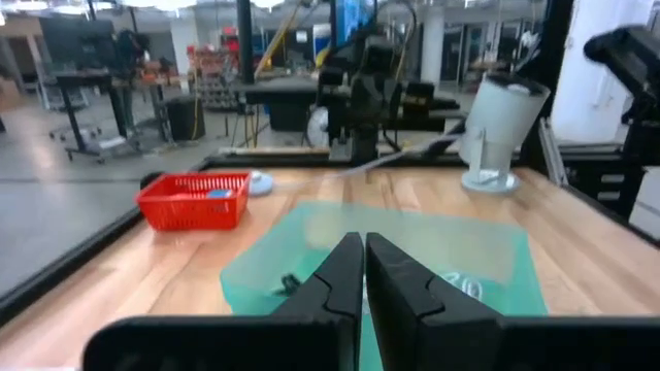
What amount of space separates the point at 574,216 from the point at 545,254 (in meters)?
0.106

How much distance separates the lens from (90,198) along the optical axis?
2.208 m

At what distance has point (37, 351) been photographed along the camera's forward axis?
0.827 feet

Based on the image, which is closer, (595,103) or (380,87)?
(380,87)

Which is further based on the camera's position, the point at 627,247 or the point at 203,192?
the point at 203,192

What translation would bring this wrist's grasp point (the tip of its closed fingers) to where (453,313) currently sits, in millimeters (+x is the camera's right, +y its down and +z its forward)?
(11, 3, -52)

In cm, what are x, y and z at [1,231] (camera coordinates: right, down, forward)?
(-188.9, 24.4, 188.7)

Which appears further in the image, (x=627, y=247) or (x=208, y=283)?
(x=627, y=247)

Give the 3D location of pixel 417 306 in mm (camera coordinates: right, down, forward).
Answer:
(15, 22, 61)

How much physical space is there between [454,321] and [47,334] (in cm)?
34.1

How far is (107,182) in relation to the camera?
2.419 metres

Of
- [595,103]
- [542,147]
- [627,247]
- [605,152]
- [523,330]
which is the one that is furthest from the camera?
[595,103]

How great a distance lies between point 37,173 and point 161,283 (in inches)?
123.52

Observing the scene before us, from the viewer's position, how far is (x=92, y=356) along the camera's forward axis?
3.5 cm

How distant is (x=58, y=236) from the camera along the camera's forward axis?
1834 mm

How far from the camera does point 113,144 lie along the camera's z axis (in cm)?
304.3

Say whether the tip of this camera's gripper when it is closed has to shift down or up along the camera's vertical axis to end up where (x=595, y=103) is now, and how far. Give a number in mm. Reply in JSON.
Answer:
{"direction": "up", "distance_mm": 747}

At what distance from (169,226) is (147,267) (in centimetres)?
7.3

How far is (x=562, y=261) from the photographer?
33.3cm

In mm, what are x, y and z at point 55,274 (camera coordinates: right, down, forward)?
(-276, 86, 328)

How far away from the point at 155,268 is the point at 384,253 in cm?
32.3

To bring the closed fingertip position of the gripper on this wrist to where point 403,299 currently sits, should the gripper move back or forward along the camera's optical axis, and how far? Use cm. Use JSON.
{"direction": "back", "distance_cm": 4.5}

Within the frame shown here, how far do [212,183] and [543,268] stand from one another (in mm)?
426

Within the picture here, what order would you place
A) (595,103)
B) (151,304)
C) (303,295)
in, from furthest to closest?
(595,103) → (151,304) → (303,295)

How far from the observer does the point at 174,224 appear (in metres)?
0.402

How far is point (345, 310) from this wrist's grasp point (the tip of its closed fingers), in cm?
5.2

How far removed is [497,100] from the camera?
1.726 feet
